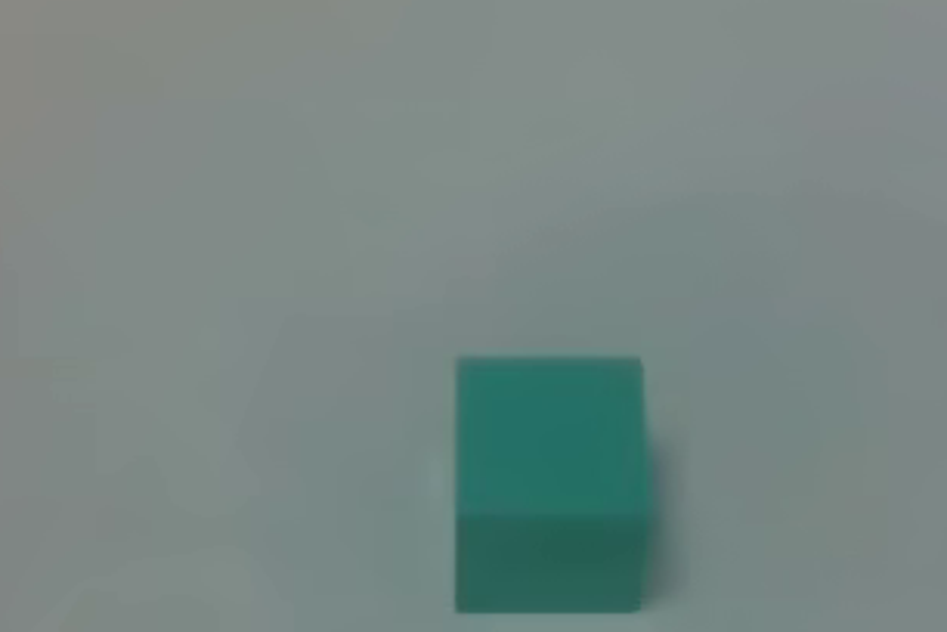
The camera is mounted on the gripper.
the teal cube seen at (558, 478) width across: 4.1 cm
